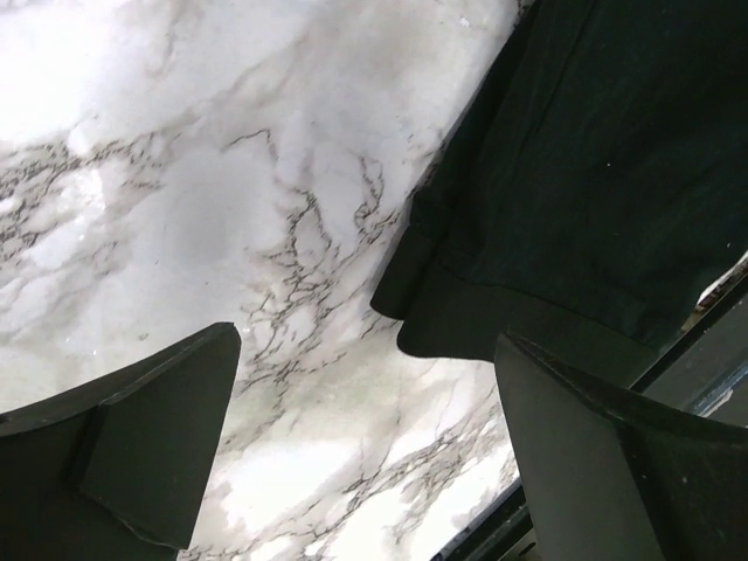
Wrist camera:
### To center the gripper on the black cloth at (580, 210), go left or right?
right

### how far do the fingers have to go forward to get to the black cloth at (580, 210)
about 7 cm

